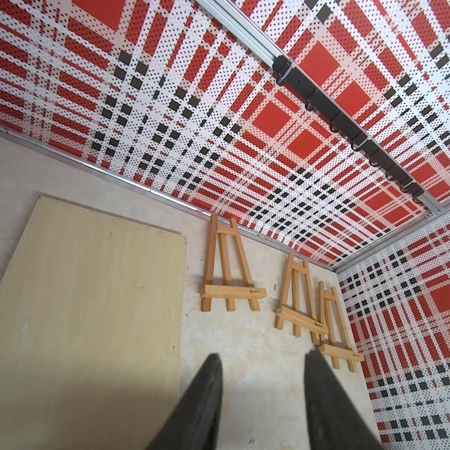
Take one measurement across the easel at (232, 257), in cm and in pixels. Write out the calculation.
True span ≈ 26.9 cm
Edges: (232, 217), (233, 310)
Span in pixels = √((233 − 232)² + (310 − 217)²) = 93 px
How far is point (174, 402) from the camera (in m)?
0.472
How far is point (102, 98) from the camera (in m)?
0.532
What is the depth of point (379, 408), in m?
0.856
